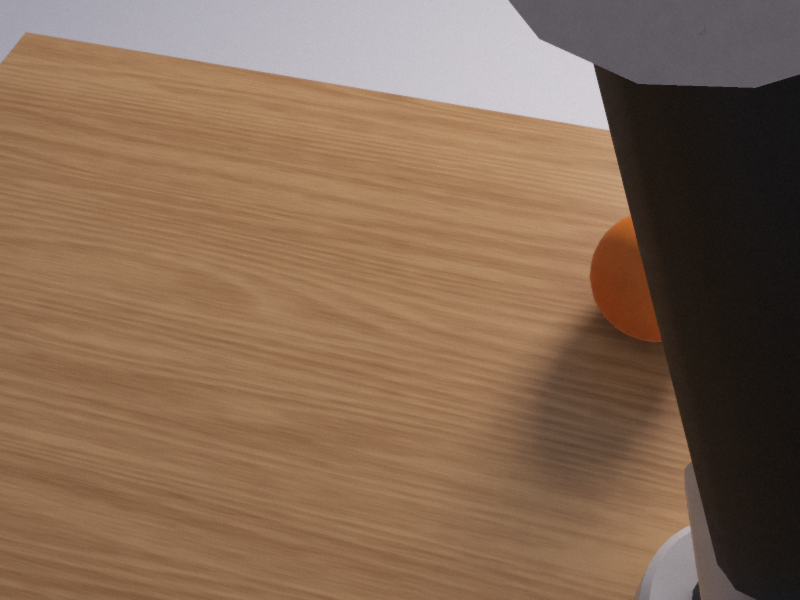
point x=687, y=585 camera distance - 46.7 cm
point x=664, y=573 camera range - 47.1 cm
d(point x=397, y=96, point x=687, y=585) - 42.0 cm
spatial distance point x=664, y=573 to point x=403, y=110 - 39.4 cm
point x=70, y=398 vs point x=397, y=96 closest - point x=70, y=398
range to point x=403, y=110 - 72.9 cm
